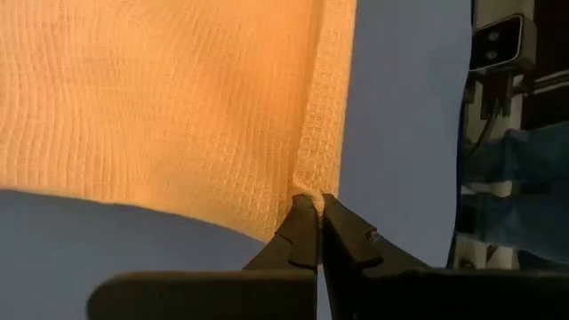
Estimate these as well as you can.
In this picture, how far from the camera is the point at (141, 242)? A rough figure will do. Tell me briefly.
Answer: The distance between the lens and the point at (141, 242) is 16 centimeters.
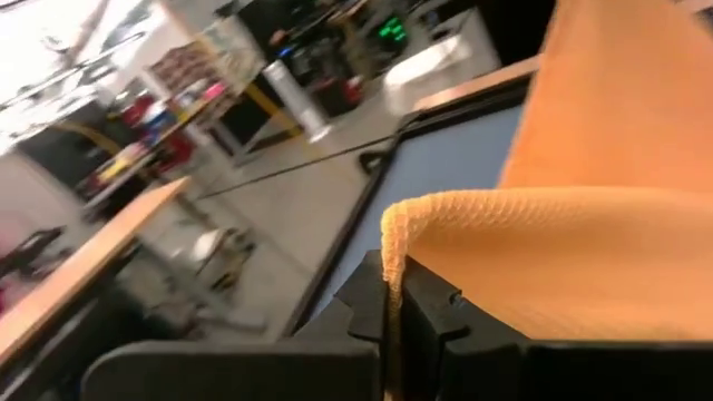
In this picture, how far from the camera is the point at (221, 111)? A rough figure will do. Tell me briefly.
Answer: The distance between the lens and the point at (221, 111) is 399 centimeters.
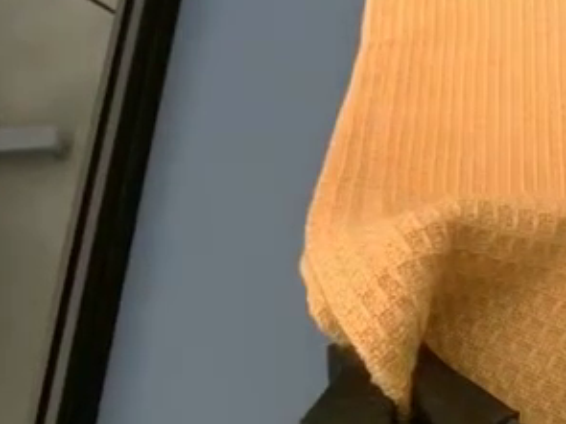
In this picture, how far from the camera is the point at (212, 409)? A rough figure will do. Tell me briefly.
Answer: The distance between the lens and the point at (212, 409) is 22 centimeters.
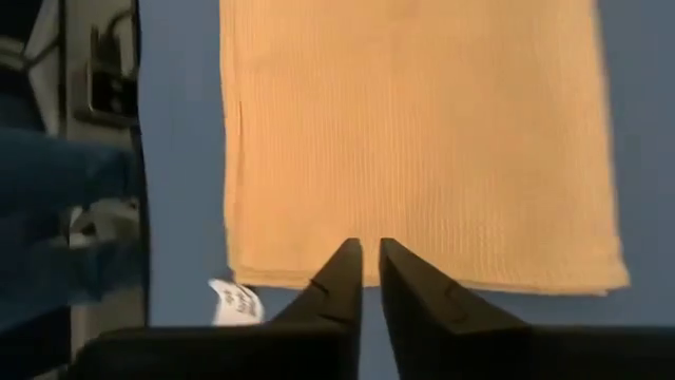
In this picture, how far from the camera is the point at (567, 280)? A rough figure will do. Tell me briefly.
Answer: The distance between the lens and the point at (567, 280) is 18 centimeters.
